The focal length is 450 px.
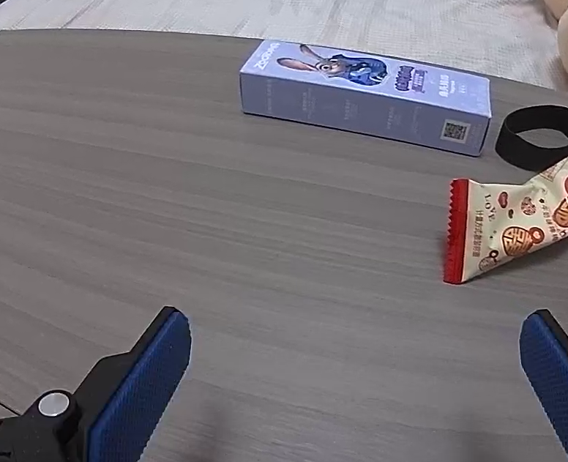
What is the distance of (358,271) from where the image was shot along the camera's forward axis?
20.3 cm

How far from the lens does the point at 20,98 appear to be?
31.2cm

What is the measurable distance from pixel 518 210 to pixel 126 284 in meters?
0.189

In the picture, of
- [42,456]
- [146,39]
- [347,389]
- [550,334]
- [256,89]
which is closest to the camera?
[42,456]

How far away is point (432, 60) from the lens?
498 mm

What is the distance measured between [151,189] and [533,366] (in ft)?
0.677

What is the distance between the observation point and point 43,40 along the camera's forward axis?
0.376m

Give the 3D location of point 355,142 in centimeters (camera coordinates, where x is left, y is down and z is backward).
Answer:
(-4.2, -5.2, -25.9)

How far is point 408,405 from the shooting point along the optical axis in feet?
0.532

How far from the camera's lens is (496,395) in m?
0.160

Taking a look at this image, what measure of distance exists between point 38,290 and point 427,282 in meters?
0.190

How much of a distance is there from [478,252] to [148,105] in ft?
0.750

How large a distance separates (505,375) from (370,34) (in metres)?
0.491

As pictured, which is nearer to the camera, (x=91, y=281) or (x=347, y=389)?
(x=347, y=389)

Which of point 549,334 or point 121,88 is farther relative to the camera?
point 121,88

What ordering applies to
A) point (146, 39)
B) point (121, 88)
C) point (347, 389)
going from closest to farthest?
point (347, 389) → point (121, 88) → point (146, 39)

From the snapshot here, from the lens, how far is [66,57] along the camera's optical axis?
347 mm

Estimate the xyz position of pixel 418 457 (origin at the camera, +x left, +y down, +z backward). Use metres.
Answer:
(-0.047, 0.087, -0.149)

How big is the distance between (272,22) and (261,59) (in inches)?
13.64

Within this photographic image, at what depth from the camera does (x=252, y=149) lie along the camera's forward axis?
25.9cm

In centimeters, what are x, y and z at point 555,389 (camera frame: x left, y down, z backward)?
(-6.1, 3.9, -8.6)

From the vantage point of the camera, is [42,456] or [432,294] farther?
[432,294]

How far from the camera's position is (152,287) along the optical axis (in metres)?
0.202
